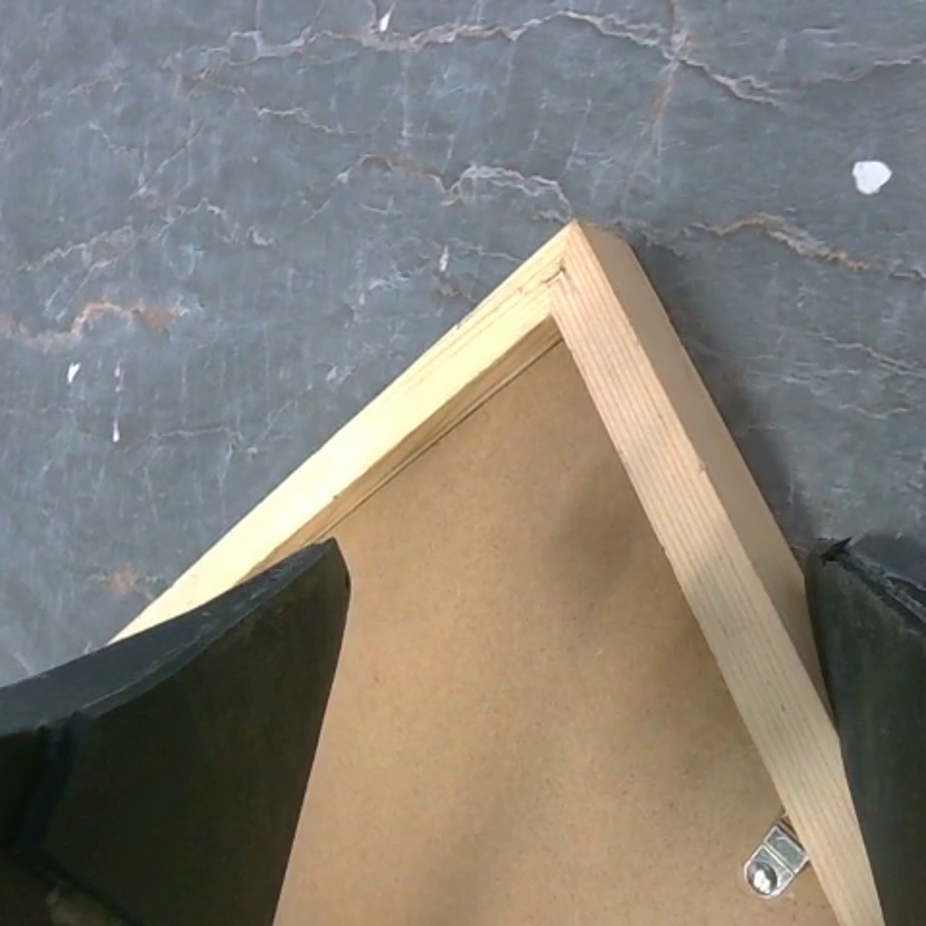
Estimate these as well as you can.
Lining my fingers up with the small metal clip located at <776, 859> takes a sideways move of 0.038 m right.
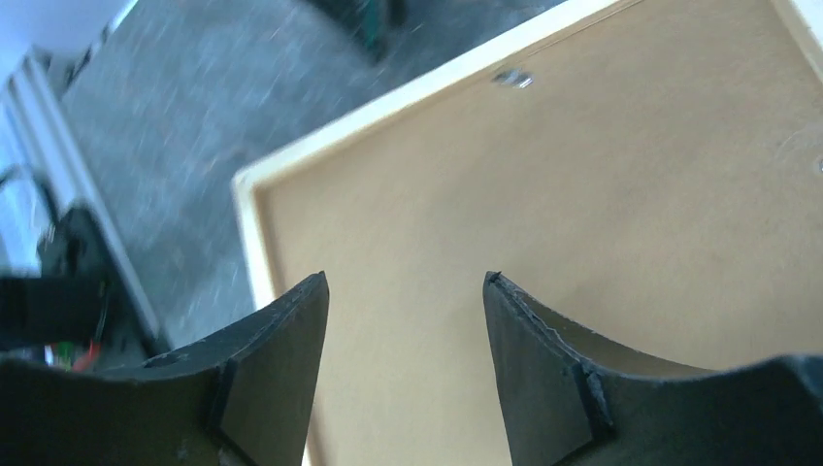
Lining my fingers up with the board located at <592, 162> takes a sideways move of 0.097 m right.
